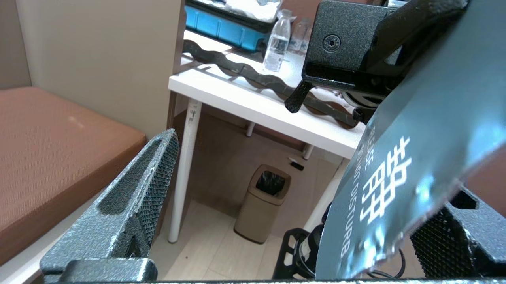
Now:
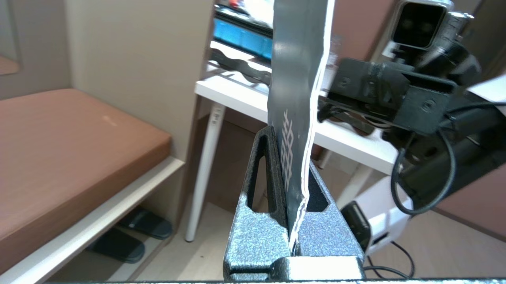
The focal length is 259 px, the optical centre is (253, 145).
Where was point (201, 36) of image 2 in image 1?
[173, 27]
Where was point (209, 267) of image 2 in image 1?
[194, 268]
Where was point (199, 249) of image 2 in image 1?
[183, 250]
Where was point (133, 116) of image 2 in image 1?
[103, 115]
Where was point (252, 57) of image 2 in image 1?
[229, 48]
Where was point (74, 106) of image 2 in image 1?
[35, 106]
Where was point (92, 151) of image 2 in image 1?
[56, 156]
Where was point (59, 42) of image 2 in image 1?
[12, 35]
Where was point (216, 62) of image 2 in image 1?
[190, 54]
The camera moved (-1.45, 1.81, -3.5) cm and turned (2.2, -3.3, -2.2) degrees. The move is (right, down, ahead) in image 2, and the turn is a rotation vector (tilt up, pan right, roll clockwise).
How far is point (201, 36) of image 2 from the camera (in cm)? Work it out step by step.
Same point in image 1: (173, 27)
Lens distortion: small
Without the rotation = (173, 27) rotated by (-2.2, 3.3, 2.2) degrees = (194, 38)
Shift in x = 194 - 201 = -7 px, too small to triangulate
Estimated depth ≈ 68.2 cm
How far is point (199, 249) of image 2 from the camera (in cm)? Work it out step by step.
Same point in image 1: (183, 250)
Lens distortion: small
Without the rotation = (183, 250) rotated by (-2.2, 3.3, 2.2) degrees = (194, 258)
Shift in y = 258 - 249 = 9 px, too small to triangulate
Estimated depth ≈ 106.2 cm
